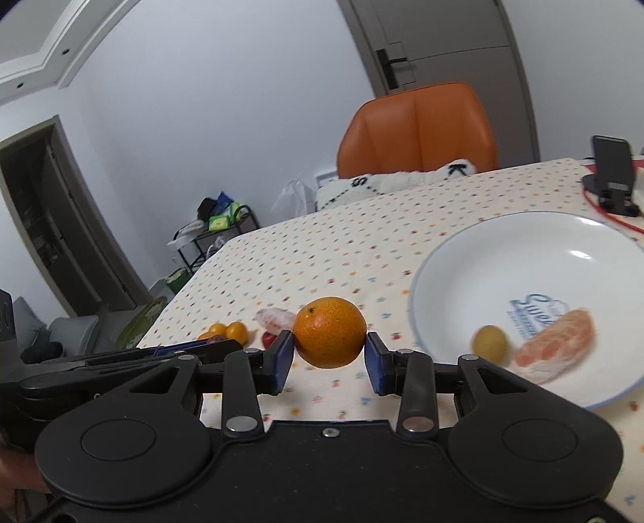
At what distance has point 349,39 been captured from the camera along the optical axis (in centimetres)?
128.8

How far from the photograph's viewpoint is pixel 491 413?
0.055 metres

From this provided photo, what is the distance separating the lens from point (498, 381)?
7.4 cm

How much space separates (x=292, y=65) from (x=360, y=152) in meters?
1.044

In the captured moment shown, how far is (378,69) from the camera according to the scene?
135.4 centimetres

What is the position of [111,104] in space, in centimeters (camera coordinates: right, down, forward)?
(-175.6, -128.9, 165.2)

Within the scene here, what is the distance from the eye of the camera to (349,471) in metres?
0.044

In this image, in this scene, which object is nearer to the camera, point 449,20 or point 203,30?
point 449,20

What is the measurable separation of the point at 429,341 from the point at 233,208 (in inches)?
73.56

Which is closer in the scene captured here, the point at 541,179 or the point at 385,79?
the point at 541,179

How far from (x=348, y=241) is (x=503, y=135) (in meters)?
1.543

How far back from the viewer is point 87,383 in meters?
0.090

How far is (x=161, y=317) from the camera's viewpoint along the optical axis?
16.85 inches

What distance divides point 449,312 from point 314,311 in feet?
0.421

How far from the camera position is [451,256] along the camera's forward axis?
0.248 m

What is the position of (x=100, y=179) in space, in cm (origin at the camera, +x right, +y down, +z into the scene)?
(-207.8, -77.8, 203.8)

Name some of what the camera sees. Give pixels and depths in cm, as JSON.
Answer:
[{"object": "peeled citrus segment", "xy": [557, 346], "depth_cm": 13.8}, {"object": "white plate", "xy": [451, 258], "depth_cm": 24.7}, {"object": "small yellow-green fruit", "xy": [490, 344], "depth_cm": 16.7}]

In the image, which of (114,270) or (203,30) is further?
(114,270)
